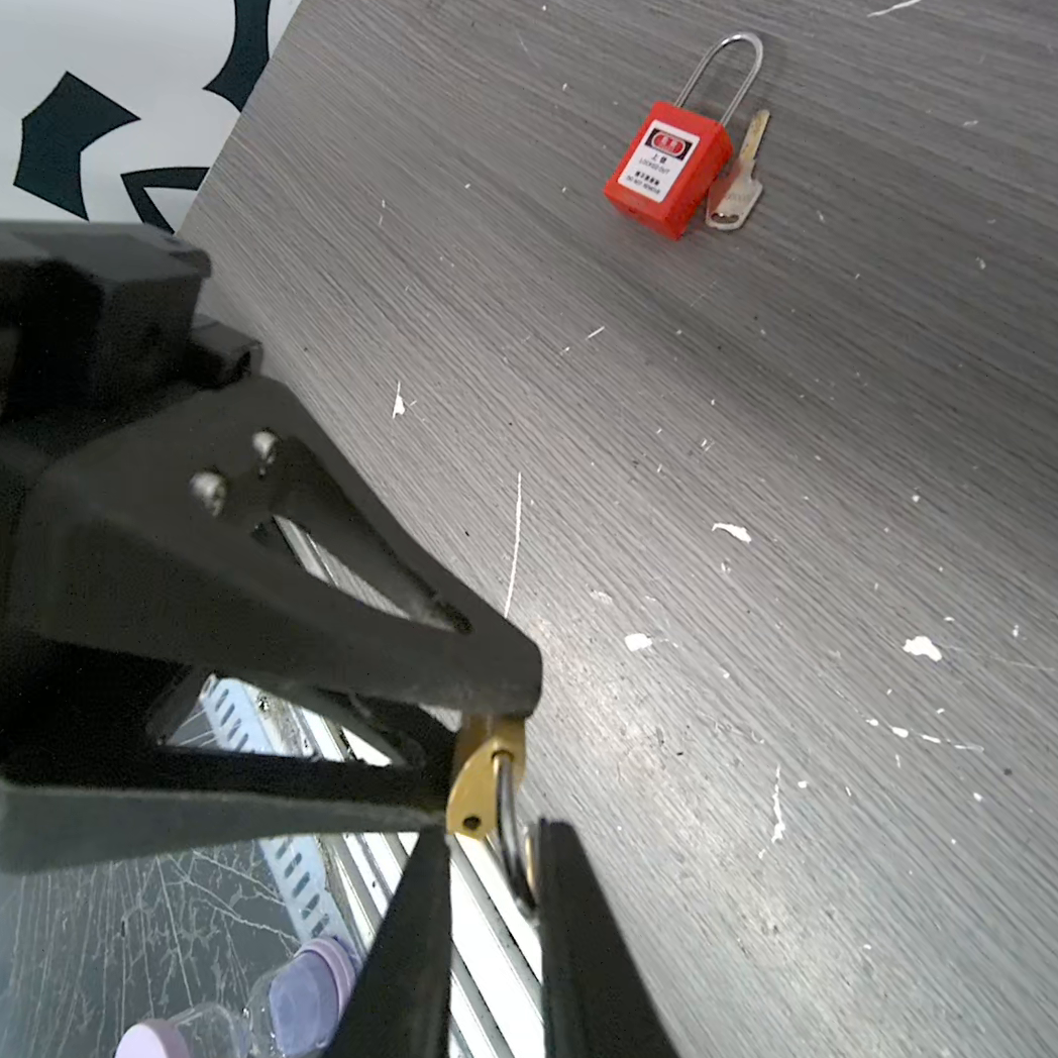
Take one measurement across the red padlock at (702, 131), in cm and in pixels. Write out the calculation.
Actual size ≈ 4.1 cm
Edges: (655, 103), (732, 149)
Size in the image = √((732 − 655)² + (149 − 103)²) = 90 px
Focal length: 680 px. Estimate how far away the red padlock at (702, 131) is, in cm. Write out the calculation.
Distance = focal length × actual size ÷ size in the image = 680 × 4.1 ÷ 90 = 31.0 cm
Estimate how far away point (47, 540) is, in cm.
8.5
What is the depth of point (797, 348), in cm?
28.0
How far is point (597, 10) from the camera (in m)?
0.370
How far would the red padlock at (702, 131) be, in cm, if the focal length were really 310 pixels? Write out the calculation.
Distance = focal length × actual size ÷ size in the image = 310 × 4.1 ÷ 90 = 14.1 cm
